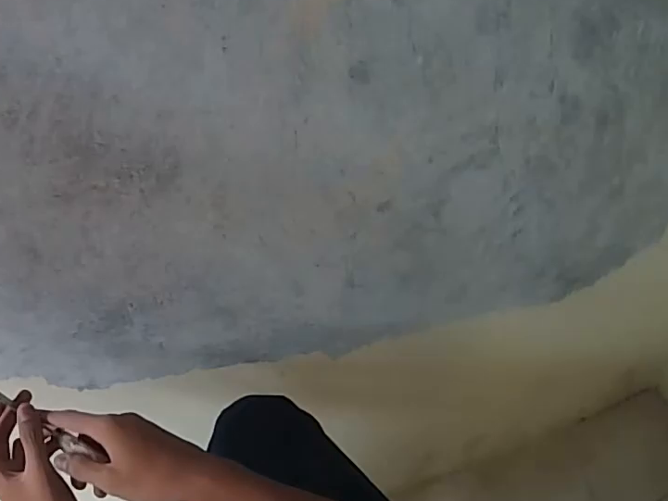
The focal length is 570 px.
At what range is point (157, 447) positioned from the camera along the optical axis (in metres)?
0.427

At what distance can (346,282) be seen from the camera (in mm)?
652

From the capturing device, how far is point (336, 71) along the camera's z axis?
18.67 inches

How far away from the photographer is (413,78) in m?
0.507

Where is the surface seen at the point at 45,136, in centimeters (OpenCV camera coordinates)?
(-22.8, -9.6, 41.2)

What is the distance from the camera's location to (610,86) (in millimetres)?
601

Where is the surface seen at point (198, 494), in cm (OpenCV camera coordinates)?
(-9.8, 19.3, 41.4)

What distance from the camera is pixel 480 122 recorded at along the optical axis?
57.1 cm

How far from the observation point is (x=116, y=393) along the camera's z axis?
2.092 feet

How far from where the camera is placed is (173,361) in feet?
2.112

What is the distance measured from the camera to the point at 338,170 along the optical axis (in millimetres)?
544
